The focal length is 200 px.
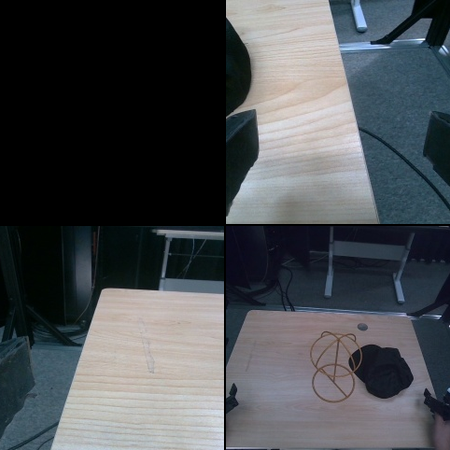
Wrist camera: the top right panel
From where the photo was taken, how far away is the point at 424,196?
735mm

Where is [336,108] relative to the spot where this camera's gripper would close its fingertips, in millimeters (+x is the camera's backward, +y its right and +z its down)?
(-46, -1, -9)

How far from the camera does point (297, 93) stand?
16.9 centimetres

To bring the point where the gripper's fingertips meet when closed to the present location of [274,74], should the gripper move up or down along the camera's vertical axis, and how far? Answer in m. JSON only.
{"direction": "up", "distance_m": 0.042}

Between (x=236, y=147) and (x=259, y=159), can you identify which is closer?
(x=236, y=147)

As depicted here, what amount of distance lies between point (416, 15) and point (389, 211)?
102.4 centimetres

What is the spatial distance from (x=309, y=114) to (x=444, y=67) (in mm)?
1202

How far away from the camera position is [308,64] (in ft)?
0.64

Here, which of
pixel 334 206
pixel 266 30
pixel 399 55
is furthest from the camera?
pixel 399 55

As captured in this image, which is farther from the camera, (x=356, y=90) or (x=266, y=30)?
(x=356, y=90)

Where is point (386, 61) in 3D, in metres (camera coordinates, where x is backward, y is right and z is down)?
(-1.217, 0.284, -0.299)

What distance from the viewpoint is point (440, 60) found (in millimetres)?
1202

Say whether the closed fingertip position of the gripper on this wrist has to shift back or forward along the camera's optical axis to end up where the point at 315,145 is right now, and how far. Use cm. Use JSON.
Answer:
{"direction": "forward", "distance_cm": 2.3}

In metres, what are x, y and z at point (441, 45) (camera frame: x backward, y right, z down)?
(-1.264, 0.614, -0.400)

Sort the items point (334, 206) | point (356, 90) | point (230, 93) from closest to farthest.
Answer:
1. point (334, 206)
2. point (230, 93)
3. point (356, 90)

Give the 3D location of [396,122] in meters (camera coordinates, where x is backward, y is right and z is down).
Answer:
(-0.929, 0.257, 0.048)

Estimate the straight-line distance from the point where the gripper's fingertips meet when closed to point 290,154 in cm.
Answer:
4.2

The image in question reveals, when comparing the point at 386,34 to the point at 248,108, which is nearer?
the point at 248,108

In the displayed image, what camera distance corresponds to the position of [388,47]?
4.277ft

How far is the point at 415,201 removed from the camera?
0.73 metres

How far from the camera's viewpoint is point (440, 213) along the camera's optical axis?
703 millimetres

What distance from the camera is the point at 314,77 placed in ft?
0.60

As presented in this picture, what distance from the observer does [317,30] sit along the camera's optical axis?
0.780ft

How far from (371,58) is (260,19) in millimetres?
1043

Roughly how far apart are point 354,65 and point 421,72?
0.37 metres

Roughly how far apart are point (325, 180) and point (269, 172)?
35mm

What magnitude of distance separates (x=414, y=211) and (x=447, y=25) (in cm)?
98.9
